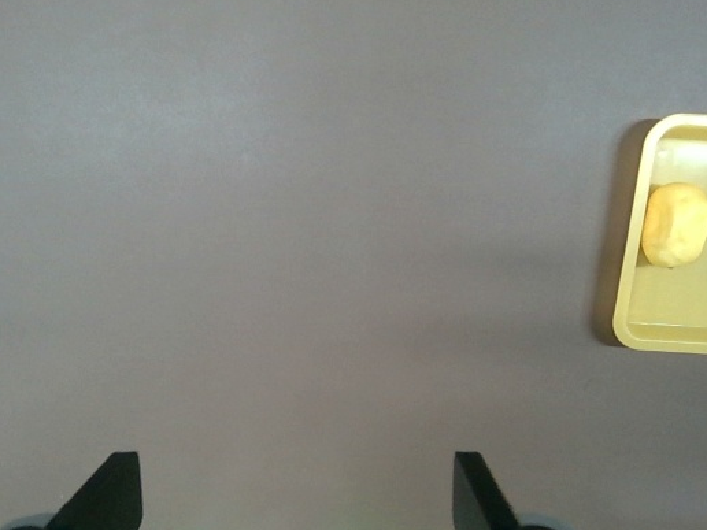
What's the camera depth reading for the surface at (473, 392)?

roughly 65.4 centimeters

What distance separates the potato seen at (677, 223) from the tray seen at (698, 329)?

roughly 15.1 centimeters

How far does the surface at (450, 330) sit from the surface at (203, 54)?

roughly 42.6 centimeters

